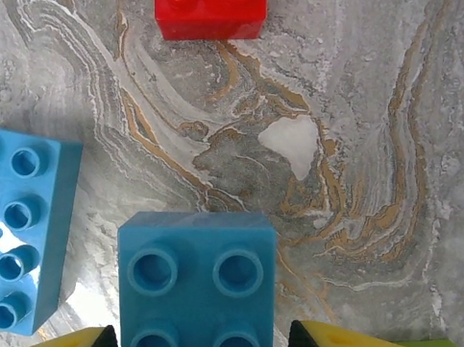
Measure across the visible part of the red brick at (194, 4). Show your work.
True span ≈ 3.1 cm
Edge pixels: (155, 4), (266, 4)
Span in pixels = 266 − 155 = 111 px
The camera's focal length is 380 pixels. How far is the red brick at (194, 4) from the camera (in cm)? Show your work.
Distance from the camera = focal length × true span ÷ span in pixels = 380 × 3.1 ÷ 111 = 10.6 cm
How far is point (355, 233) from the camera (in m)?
0.130
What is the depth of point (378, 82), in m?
0.124
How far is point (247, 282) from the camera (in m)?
0.072
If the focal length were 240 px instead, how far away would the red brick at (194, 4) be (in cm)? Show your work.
Distance from the camera = focal length × true span ÷ span in pixels = 240 × 3.1 ÷ 111 = 6.7 cm
